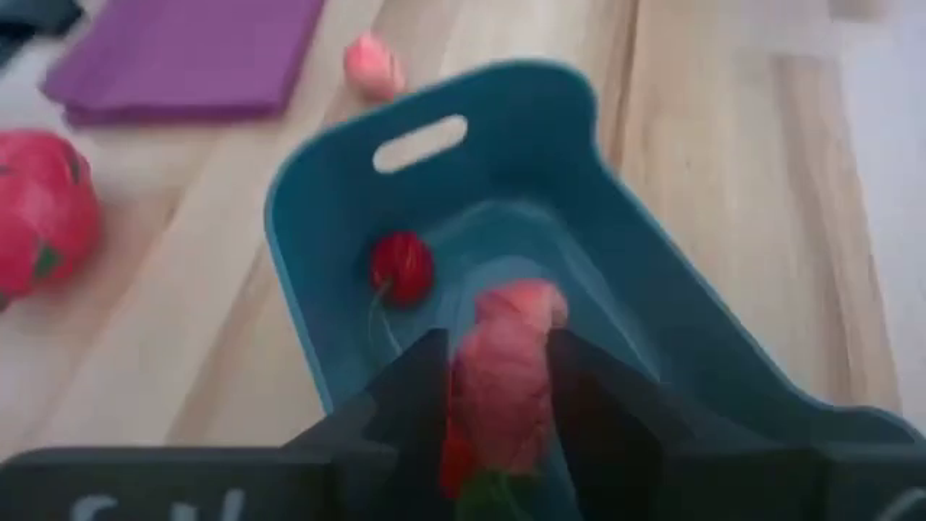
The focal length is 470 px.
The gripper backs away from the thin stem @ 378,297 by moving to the right.
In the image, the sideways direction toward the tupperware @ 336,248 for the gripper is left.
